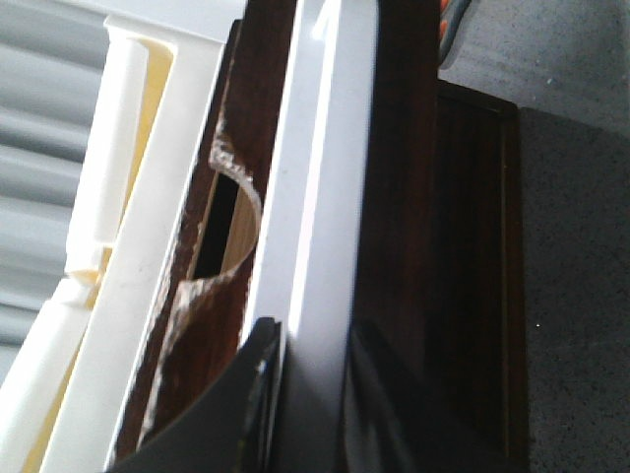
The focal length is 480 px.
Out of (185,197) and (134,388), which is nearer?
(134,388)

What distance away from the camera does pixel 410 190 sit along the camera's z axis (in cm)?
15.5

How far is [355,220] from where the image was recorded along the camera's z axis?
0.11 metres

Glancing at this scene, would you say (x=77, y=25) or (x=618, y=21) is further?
(x=77, y=25)

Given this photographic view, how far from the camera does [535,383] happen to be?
0.27m

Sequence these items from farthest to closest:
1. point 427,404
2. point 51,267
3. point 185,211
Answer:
point 51,267 > point 185,211 > point 427,404

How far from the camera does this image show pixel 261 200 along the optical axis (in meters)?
0.16

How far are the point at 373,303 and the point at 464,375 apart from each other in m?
0.14

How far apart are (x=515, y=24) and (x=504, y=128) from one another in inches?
4.43

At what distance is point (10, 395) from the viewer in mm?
228

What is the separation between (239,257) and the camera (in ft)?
0.85

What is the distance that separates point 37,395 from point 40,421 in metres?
0.01

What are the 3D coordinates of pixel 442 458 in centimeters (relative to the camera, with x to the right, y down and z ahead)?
(1.7, 3.2, 6.4)

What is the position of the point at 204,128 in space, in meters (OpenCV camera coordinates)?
(-0.065, -0.051, 0.283)

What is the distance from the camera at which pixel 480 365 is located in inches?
10.75

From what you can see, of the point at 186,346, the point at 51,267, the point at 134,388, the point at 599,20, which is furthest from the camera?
the point at 51,267

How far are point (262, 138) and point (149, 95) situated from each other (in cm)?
15.5

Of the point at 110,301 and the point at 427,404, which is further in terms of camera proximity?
the point at 110,301

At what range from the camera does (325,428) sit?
0.10 meters

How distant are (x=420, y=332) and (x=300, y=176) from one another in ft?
0.20

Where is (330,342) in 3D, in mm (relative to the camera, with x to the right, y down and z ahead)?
(3, 27, 103)

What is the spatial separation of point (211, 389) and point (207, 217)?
0.19 metres

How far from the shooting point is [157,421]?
5.15 inches
